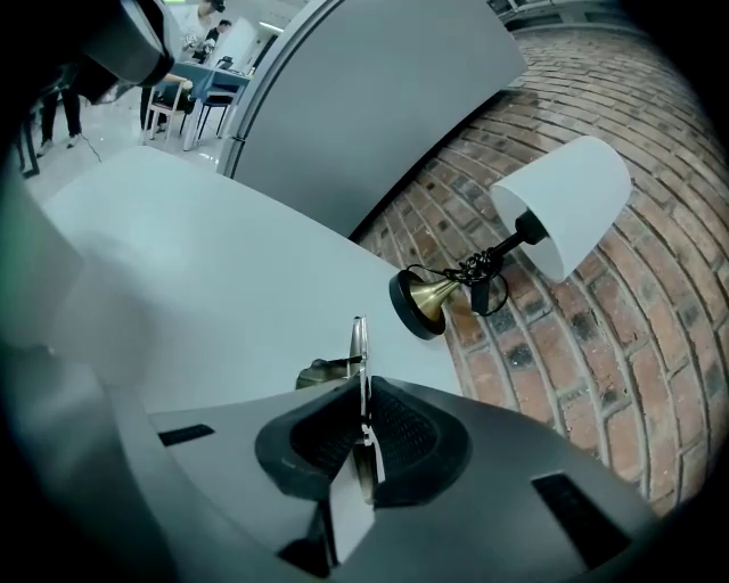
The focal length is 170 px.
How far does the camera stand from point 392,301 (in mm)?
265

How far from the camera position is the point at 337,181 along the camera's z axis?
51.4 centimetres

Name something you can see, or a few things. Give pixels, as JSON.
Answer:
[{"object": "white bench", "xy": [194, 285]}]

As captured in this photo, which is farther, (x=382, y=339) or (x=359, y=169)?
(x=359, y=169)

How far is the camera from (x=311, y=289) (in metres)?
0.178

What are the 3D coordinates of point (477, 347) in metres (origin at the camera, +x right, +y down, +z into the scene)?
(0.198, 0.101, 0.267)

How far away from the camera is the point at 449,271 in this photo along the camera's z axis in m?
0.258

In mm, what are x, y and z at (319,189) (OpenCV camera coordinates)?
(-162, -347, 526)

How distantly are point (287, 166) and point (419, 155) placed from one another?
1.403ft

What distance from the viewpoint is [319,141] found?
1.328 ft

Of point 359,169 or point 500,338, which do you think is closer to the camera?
point 500,338

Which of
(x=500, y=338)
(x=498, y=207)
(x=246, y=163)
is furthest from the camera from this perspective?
(x=246, y=163)

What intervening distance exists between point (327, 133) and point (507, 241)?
0.535 meters

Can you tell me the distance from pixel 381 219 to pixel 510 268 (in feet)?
1.775

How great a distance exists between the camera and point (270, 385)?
10.6 centimetres

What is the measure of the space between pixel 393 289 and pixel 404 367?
12.0 centimetres

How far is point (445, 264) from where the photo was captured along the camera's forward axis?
1.241ft

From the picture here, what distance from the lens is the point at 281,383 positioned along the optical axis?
0.367ft
